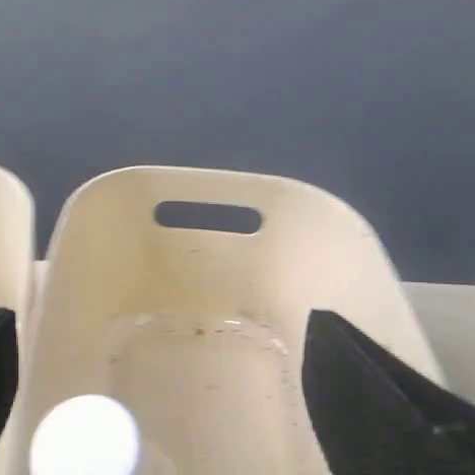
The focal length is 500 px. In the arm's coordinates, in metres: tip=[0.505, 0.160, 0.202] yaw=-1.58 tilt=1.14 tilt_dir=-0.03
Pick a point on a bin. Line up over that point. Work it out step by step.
Bin: at (208, 262)
Going straight down, the gripper lands at: (147, 457)
Error right in the picture ≈ 0.044 m
Error up in the picture ≈ 0.168 m
Picture right, in the arm's axes = (cos(yaw), sin(yaw)) = (cos(-1.58), sin(-1.58)) = (-0.009, -1.000)
Picture up, in the arm's axes = (-sin(yaw), cos(yaw)) = (1.000, -0.009)
Move = error right × picture right + error up × picture up = 0.044 × (-0.009, -1.000) + 0.168 × (1.000, -0.009) = (0.168, -0.046) m
Goal = tip + move = (0.505, 0.160) + (0.168, -0.046) = (0.673, 0.114) m
Length of the move = √(0.168² + (-0.046)²) = 0.174 m
Lined up to begin with (within 0.02 m)? 0.174 ≥ 0.02, so no
